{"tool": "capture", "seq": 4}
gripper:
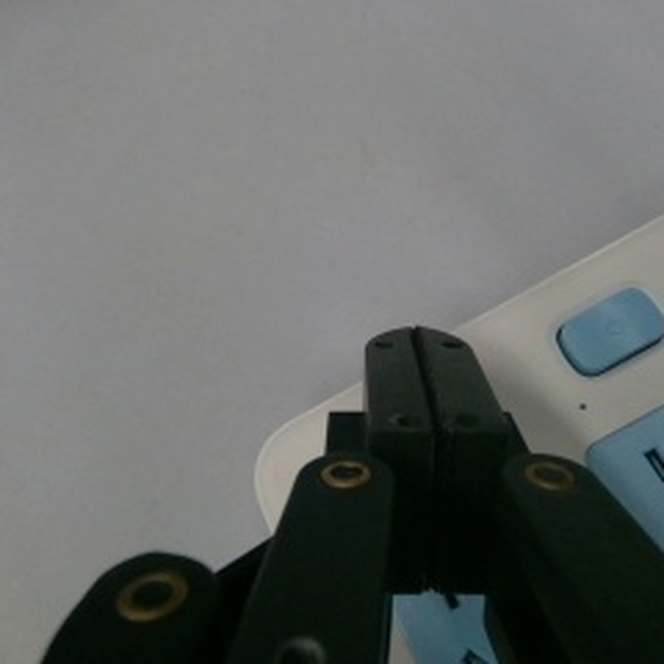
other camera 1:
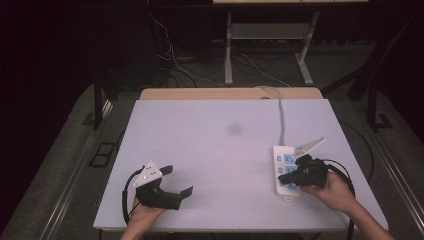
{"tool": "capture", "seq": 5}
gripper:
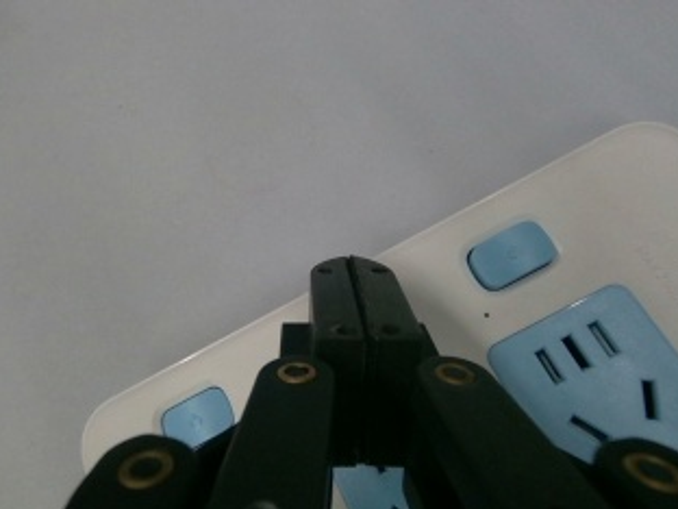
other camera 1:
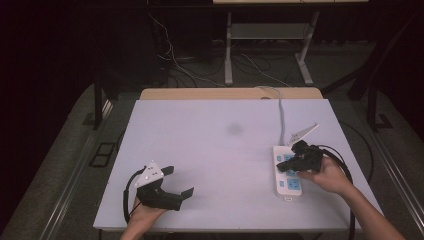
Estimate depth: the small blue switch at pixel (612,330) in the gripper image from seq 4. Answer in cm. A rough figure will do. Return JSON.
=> {"estimate_cm": 11}
